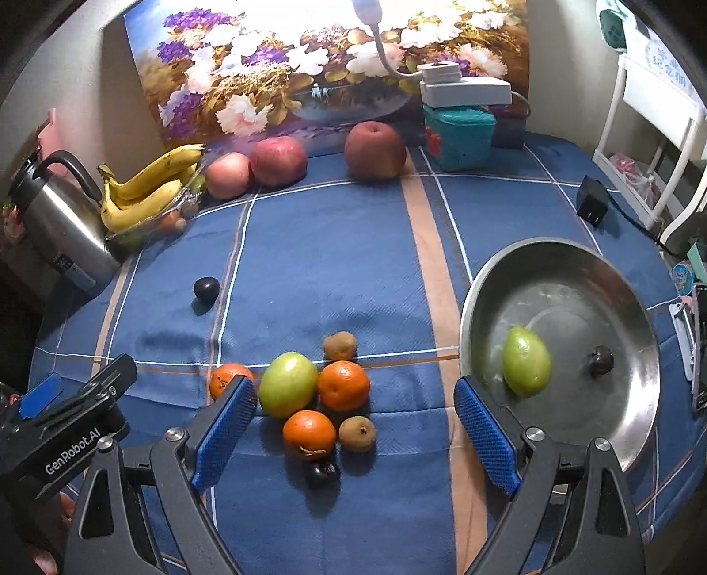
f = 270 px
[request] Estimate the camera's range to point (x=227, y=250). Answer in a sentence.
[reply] Along the camera's viewing axis, point (x=227, y=250) is 293 mm out.
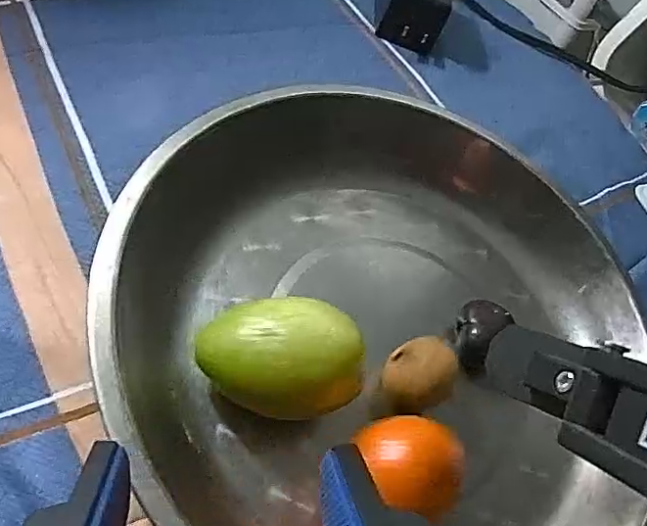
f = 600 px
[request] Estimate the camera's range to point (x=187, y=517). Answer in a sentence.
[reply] Along the camera's viewing axis, point (x=187, y=517) is 144 mm out.
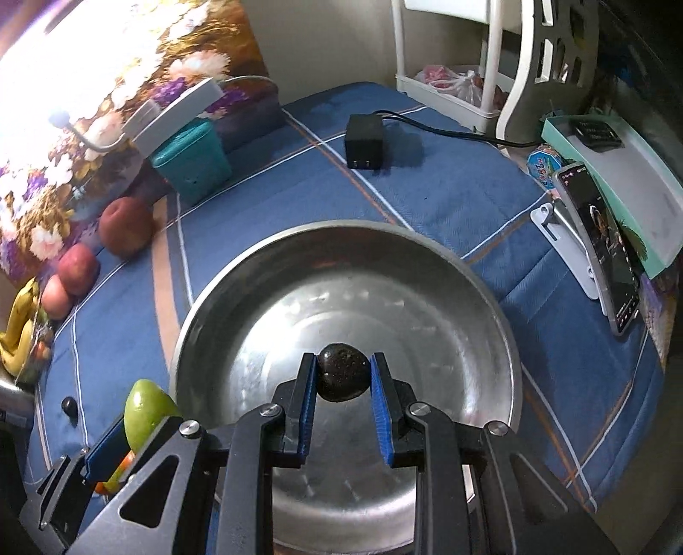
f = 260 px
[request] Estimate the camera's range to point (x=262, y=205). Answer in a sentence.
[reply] Along the camera's viewing axis, point (x=262, y=205) is 253 mm out.
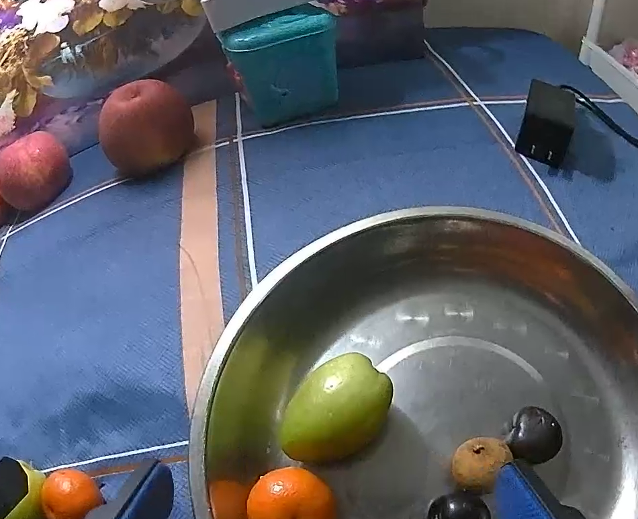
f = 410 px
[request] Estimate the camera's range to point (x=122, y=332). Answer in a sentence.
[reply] Along the camera's viewing axis, point (x=122, y=332) is 226 mm out.
